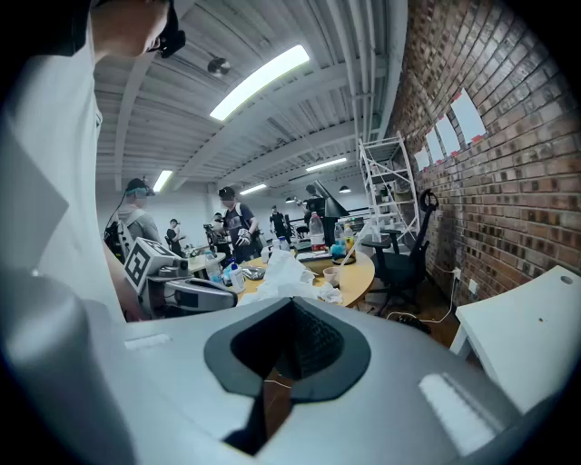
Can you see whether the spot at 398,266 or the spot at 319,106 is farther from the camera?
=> The spot at 319,106
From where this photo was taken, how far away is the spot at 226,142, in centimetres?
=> 224 centimetres
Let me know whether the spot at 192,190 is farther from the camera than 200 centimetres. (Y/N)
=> Y
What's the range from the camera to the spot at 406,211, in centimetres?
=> 189 centimetres
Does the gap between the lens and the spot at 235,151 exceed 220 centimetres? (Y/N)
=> Y
